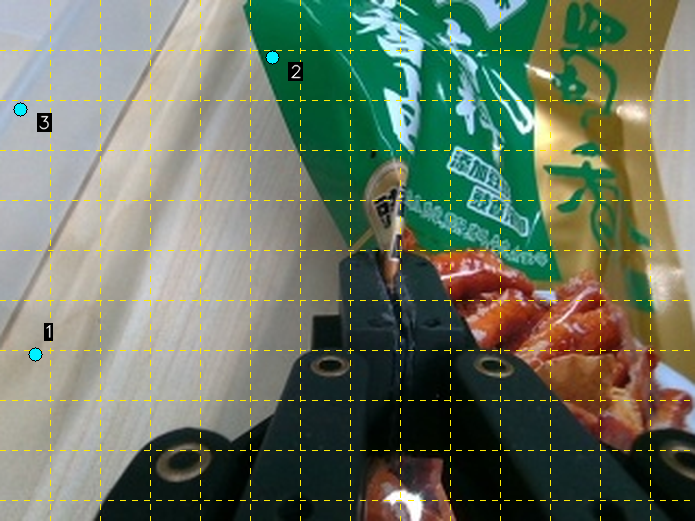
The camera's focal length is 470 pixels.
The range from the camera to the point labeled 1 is 131 mm.
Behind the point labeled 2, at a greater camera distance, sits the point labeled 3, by 61 mm.
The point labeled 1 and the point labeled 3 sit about 87 mm from each other.
